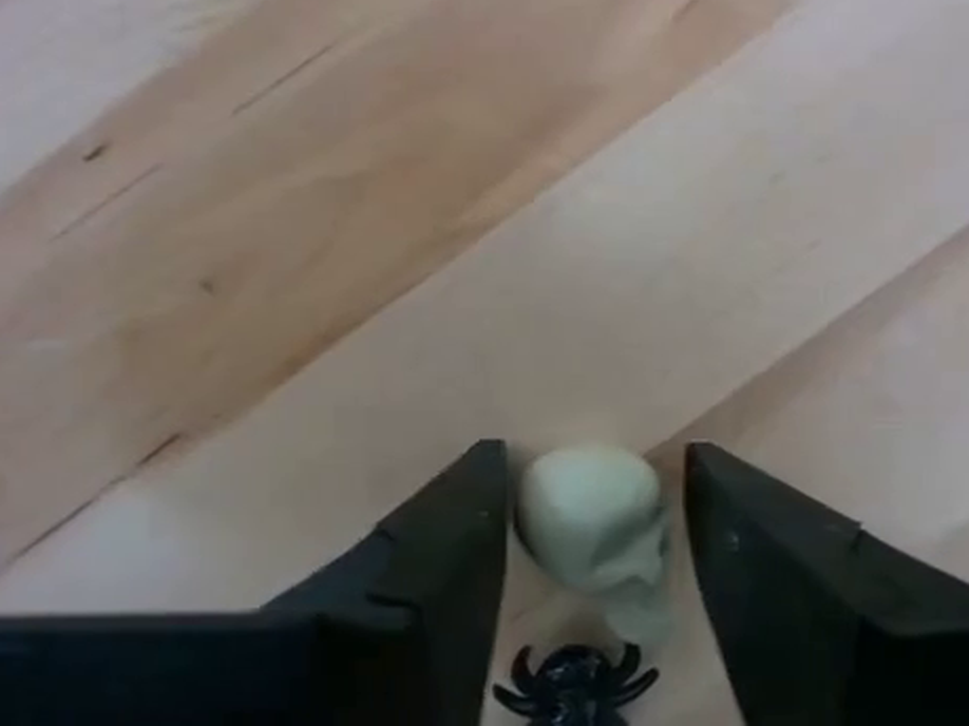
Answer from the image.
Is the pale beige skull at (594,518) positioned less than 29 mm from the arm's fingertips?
yes
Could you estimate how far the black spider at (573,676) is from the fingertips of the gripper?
Distance from the claw tips to the black spider at (573,676) is estimated at 3.6 cm.
